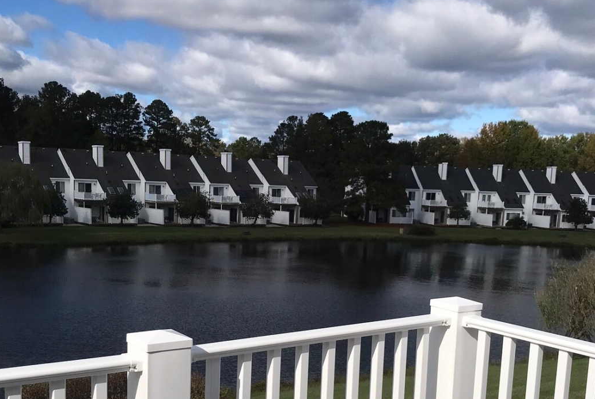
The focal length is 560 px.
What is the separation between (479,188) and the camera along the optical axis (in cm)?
7081

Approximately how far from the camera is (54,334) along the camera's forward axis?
18.4m

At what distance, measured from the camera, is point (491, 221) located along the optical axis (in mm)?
68668

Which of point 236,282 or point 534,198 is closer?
point 236,282

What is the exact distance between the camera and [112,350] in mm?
16815

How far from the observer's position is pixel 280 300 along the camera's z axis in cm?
2513

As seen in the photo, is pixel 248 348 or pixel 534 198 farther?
pixel 534 198

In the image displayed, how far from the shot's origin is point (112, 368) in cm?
237

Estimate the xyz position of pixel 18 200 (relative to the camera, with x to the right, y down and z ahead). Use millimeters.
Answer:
(-19465, 42, 38569)

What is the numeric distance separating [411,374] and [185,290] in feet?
47.6

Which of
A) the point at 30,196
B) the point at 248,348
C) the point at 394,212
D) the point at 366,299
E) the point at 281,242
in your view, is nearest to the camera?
the point at 248,348

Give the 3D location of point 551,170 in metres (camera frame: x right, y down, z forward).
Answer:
(34.22, -3.96, 75.71)

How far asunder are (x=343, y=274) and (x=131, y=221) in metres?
26.3

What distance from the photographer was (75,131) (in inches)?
2880

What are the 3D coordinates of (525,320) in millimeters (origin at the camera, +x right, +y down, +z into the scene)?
(9635, 5111, 23785)

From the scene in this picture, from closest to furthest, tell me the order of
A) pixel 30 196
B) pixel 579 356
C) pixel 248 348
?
1. pixel 248 348
2. pixel 579 356
3. pixel 30 196

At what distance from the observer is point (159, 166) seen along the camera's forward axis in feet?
191

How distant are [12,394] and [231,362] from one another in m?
14.0

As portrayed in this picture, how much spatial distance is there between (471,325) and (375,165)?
59000 mm

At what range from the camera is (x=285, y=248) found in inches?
1722

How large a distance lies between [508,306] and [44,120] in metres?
62.0

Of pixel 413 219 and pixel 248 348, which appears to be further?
pixel 413 219

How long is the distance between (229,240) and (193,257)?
31.8ft
